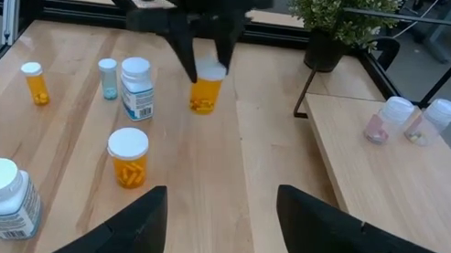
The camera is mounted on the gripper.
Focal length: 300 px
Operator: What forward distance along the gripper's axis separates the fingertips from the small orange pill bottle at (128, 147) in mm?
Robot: ~209 millimeters.
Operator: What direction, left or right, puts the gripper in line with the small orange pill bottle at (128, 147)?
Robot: Left.
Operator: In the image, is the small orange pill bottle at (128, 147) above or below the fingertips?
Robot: Above.
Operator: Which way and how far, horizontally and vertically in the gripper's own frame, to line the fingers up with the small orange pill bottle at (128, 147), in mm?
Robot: Left: 82 millimeters, then down: 61 millimeters.
